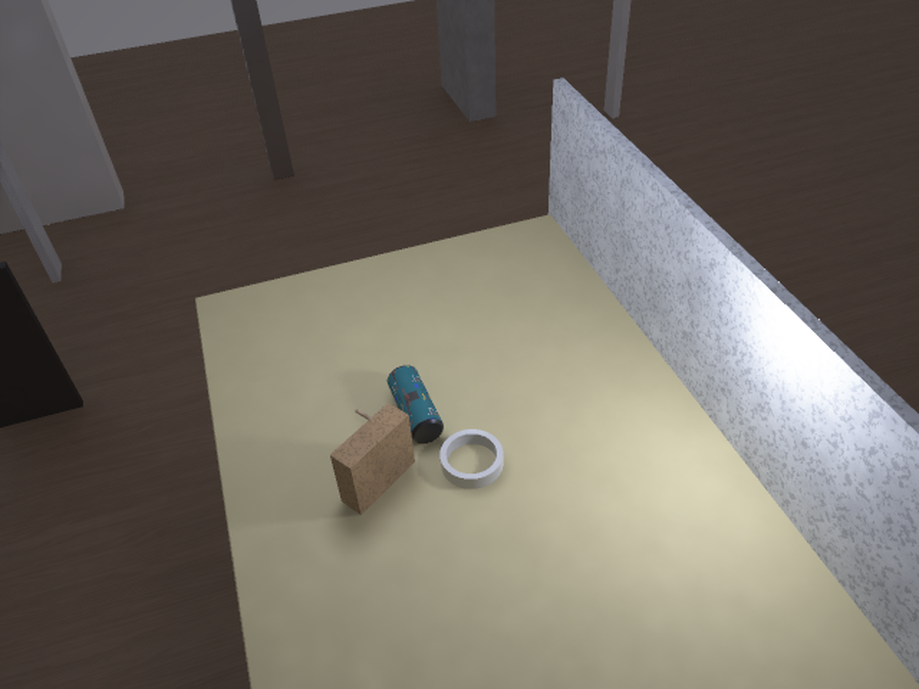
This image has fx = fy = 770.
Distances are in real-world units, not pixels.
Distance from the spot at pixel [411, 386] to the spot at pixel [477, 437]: 132 millimeters
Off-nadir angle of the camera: 47 deg
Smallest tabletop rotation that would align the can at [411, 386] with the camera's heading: 19 deg
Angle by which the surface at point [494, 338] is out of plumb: 90 deg
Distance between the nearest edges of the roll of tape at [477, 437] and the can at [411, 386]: 18 millimeters
